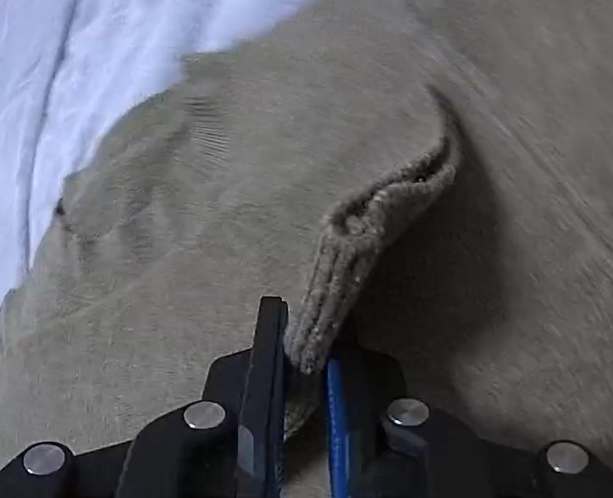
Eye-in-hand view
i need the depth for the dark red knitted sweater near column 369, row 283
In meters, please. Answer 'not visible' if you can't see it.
not visible
